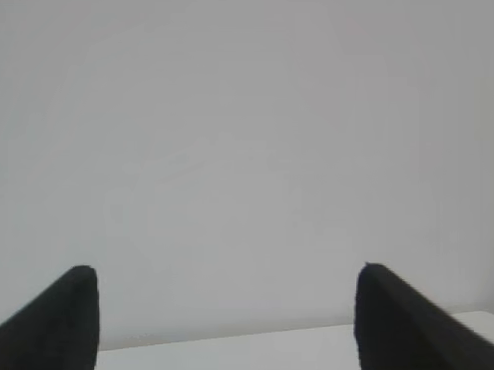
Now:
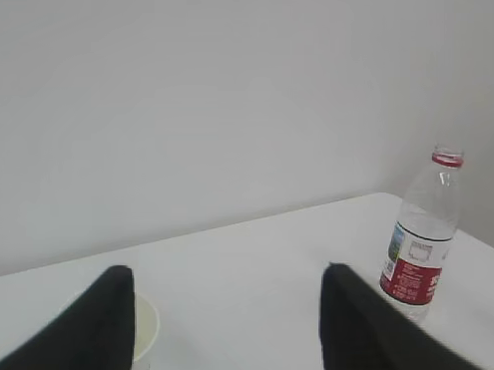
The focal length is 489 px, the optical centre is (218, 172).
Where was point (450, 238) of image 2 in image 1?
out of view
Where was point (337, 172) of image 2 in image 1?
[435, 285]
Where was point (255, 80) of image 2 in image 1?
[349, 159]
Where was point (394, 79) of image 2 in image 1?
out of view
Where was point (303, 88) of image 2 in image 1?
[406, 176]
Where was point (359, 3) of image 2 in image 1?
[488, 82]
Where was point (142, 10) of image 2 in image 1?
[223, 60]
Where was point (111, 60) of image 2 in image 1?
[176, 115]
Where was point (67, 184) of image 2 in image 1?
[99, 260]
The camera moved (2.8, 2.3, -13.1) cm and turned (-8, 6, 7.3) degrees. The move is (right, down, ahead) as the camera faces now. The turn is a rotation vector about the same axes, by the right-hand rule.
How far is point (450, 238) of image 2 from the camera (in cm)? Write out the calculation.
In image 1: out of view, so can't triangulate
Estimated depth ≈ 53.5 cm
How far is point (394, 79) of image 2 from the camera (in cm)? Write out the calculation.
In image 1: out of view, so can't triangulate
Estimated depth ≈ 80.3 cm
